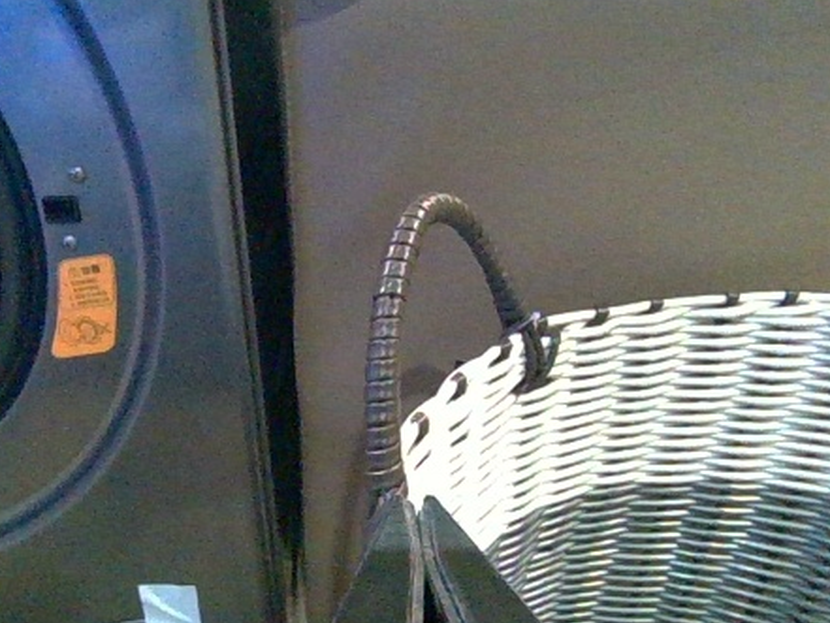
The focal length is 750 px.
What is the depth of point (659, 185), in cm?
39.2
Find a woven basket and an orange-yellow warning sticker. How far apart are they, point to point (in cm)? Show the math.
Woven basket: pixel (695, 477), depth: about 43.6 cm
Orange-yellow warning sticker: pixel (83, 332), depth: about 42.6 cm
Difference across the image: about 36.4 cm
Depth difference = 43.6 - 42.6 = 1.0 cm
Straight-line distance = sqrt(difference across the image^2 + depth difference^2) = sqrt(36.4^2 + 1.0^2) = 36.4 cm
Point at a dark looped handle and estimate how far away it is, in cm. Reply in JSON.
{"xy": [431, 209], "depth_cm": 27.0}
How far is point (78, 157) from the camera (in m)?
0.372
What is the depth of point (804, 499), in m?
0.437
